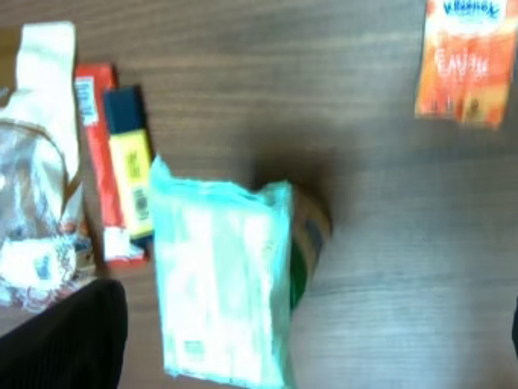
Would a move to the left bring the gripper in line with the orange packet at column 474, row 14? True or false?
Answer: false
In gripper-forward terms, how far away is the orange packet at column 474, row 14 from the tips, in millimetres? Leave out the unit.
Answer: 193
